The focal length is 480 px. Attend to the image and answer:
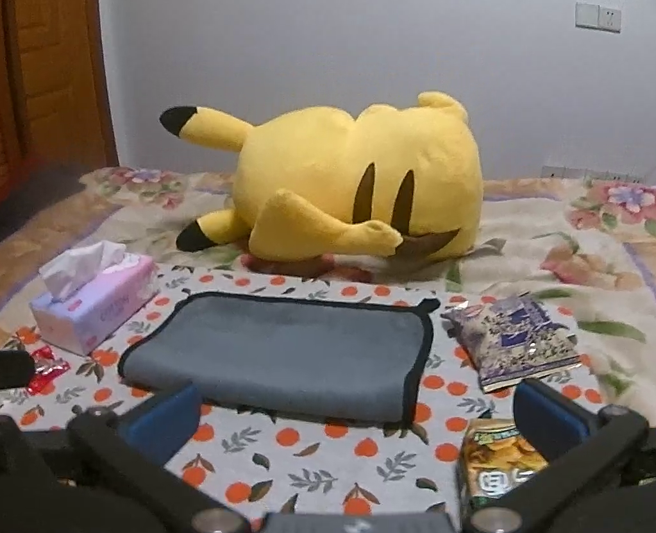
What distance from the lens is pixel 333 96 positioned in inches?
67.07

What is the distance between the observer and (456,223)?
0.655 m

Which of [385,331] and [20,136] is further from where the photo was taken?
[20,136]

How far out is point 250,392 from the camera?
1.406 feet

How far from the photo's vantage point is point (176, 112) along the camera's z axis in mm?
734

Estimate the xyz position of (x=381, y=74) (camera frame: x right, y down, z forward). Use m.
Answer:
(0.185, -0.698, 1.617)

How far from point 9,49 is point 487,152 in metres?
1.555

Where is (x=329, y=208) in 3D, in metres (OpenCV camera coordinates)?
(0.001, -0.083, 0.679)

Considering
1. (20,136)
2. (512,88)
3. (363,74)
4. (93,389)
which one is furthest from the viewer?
(363,74)

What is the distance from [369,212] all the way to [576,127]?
1248 mm

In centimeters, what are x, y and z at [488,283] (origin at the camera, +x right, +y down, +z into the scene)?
(22.8, 2.4, 65.0)

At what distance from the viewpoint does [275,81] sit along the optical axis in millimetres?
1731

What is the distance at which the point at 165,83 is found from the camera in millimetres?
1847

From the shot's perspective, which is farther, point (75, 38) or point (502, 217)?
point (75, 38)

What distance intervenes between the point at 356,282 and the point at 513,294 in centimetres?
21.6

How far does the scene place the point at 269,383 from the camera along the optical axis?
433 millimetres

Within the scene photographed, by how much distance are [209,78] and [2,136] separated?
1.058m

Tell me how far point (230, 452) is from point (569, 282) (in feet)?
1.701

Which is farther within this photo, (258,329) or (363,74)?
(363,74)

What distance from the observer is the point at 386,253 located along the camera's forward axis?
25.76 inches

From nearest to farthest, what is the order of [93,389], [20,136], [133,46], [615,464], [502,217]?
[615,464] < [93,389] < [502,217] < [20,136] < [133,46]

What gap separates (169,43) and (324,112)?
142.0cm

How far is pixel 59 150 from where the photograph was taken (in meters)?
1.671
